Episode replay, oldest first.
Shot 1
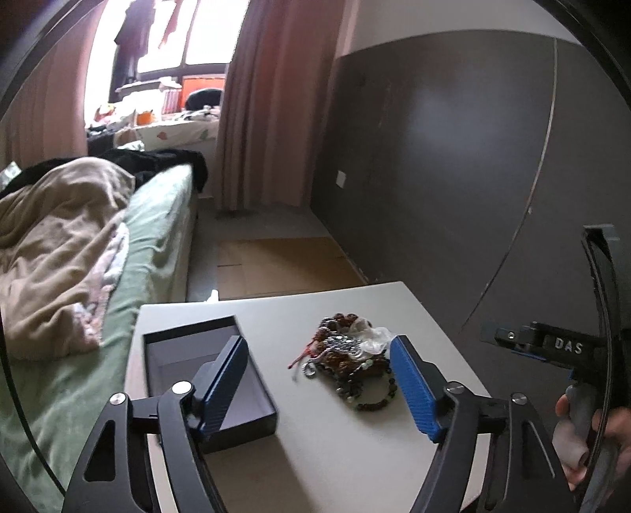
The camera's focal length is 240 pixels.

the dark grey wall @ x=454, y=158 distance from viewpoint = 62.0 cm
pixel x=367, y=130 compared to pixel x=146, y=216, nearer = Pixel x=146, y=216
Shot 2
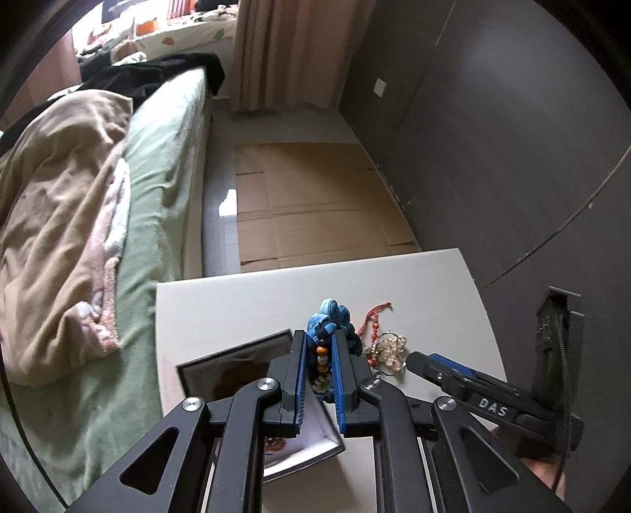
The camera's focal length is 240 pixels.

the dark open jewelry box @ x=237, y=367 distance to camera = 19.9 cm
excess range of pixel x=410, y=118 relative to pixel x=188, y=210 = 29.4 cm
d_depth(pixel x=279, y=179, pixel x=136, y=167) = 64.5 cm
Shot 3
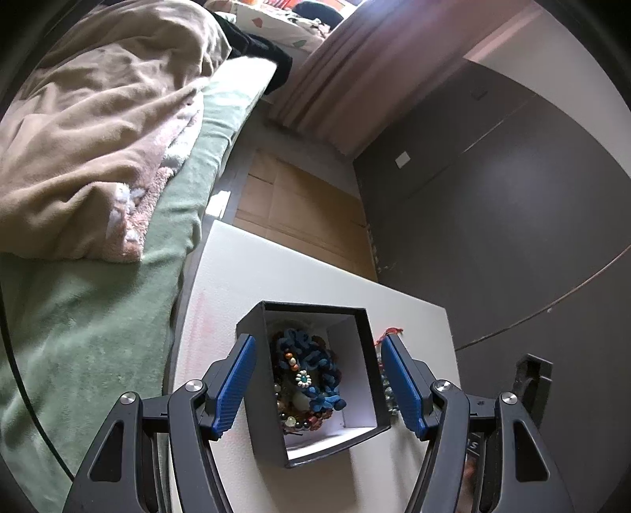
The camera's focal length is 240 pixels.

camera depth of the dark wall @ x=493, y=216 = 68.9 cm
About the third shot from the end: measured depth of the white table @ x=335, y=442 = 19.7 cm
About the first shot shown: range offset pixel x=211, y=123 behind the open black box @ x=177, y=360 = 99.0 cm
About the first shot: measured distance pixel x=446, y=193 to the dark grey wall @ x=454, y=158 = 12.3 cm
